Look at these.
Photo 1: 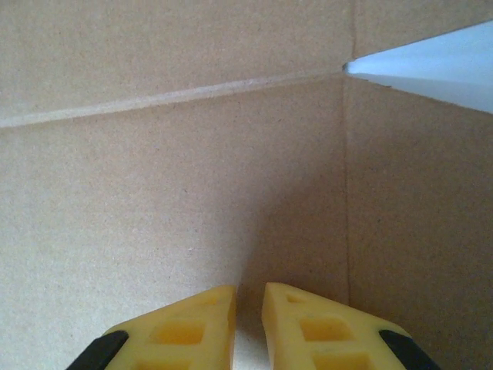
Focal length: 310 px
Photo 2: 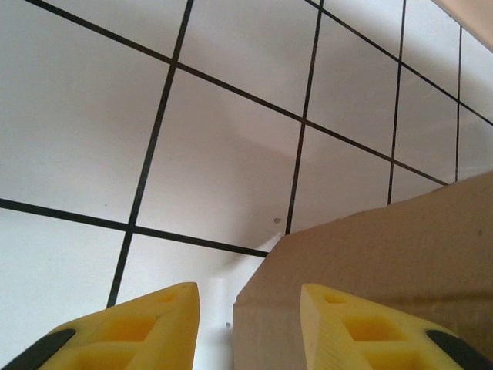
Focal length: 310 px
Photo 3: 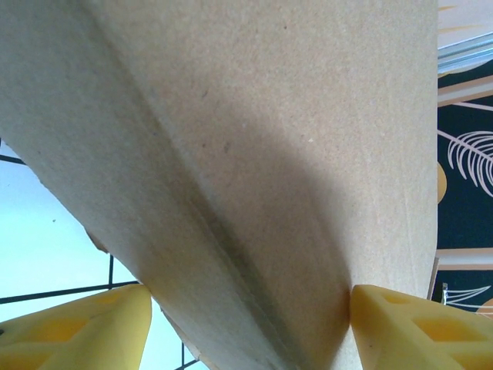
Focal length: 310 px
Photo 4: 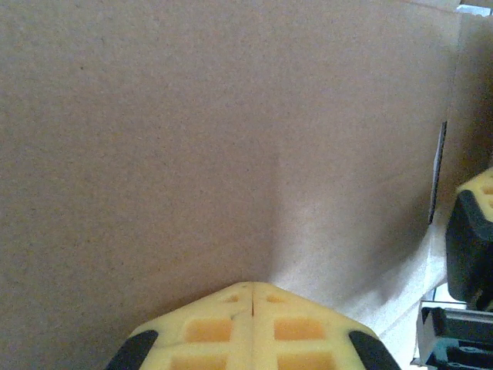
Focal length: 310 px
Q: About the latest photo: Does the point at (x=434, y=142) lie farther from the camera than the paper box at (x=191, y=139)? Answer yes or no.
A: Yes
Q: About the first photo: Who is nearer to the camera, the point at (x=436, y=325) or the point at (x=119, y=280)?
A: It's the point at (x=436, y=325).
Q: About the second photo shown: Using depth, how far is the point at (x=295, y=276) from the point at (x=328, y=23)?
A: approx 20.8 centimeters
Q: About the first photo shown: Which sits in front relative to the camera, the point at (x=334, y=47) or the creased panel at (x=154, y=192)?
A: The point at (x=334, y=47) is in front.
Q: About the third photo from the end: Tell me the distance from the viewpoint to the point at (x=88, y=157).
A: It's 15.5 centimeters away.
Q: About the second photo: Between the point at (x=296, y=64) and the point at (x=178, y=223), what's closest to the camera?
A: the point at (x=178, y=223)
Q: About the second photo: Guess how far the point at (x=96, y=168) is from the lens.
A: It's about 15.6 centimeters away.
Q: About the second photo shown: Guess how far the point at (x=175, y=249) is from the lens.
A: I'd estimate 17.0 centimeters.
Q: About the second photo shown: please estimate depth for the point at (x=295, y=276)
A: Around 14.9 centimeters.
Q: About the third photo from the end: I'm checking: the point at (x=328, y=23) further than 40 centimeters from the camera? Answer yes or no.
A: No
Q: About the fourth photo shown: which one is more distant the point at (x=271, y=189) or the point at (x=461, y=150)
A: The point at (x=461, y=150).
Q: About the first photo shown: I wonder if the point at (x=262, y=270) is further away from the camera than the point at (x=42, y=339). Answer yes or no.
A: No
